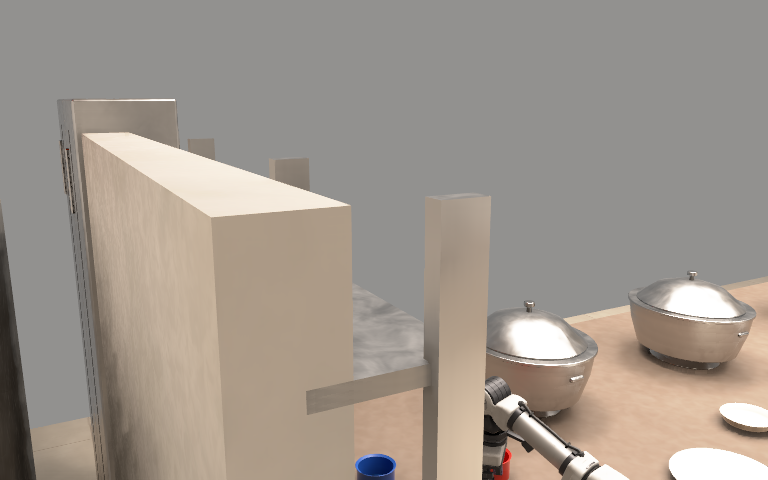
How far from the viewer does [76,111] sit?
1.893m

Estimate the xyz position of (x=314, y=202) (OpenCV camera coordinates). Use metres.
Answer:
(-0.067, -0.036, 0.624)

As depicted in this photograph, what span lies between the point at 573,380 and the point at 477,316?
4.577 feet

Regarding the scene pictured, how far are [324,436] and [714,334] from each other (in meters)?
2.091

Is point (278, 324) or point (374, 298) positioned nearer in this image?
point (278, 324)

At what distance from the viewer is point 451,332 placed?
671 mm

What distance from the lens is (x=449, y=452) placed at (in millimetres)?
700

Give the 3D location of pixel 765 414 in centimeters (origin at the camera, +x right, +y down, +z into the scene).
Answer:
(120.1, 54.9, 204.9)

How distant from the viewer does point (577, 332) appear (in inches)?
83.15

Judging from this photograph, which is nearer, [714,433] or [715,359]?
[714,433]

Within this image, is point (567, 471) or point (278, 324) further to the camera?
point (567, 471)

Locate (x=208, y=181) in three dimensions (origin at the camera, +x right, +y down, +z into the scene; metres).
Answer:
(-0.212, -0.071, 0.785)

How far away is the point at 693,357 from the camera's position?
2.382 meters

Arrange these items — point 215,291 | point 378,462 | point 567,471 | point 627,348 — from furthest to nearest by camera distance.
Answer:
1. point 627,348
2. point 378,462
3. point 567,471
4. point 215,291

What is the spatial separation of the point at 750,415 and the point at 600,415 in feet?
1.541

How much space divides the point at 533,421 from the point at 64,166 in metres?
2.326

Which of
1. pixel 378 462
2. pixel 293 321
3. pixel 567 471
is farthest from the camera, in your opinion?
pixel 378 462

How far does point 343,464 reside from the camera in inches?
25.83

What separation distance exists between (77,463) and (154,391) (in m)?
3.052

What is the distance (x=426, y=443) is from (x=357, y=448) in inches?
49.51

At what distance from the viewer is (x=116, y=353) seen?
158.1 centimetres

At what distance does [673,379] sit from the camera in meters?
2.362

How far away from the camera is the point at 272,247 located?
0.577 m
